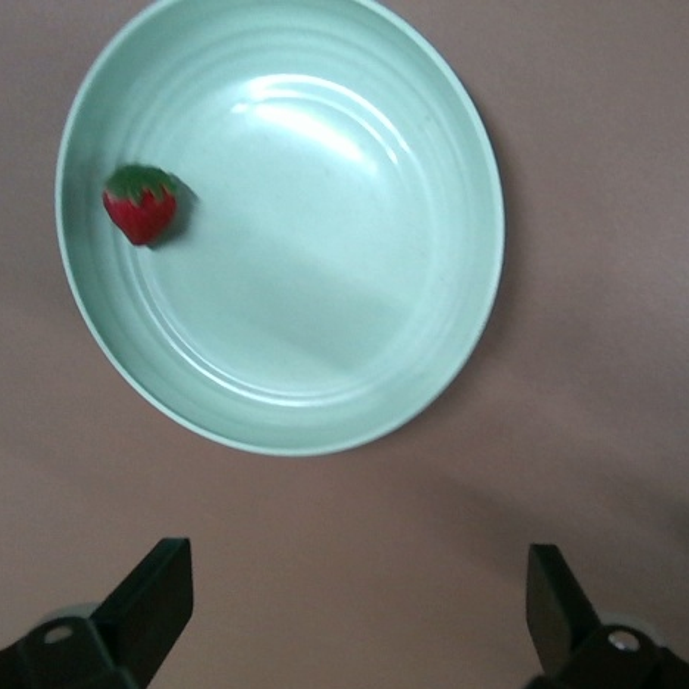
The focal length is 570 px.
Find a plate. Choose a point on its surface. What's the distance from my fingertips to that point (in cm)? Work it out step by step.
Where the fingertips would meet: pixel (360, 575), depth: about 16.4 cm
Plate: pixel (289, 105), depth: about 24.7 cm
Ahead = object depth - fingertip depth = 24.7 - 16.4 = 8.3 cm
Right of the fingertips: about -3.6 cm
Down from the fingertips: about -17.3 cm
Total distance = sqrt(ahead^2 + right^2 + down^2) = sqrt(8.3^2 + (-3.6)^2 + (-17.3)^2) = 19.5 cm
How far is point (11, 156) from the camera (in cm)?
28.1
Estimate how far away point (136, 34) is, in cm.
23.0
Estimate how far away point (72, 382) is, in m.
0.309
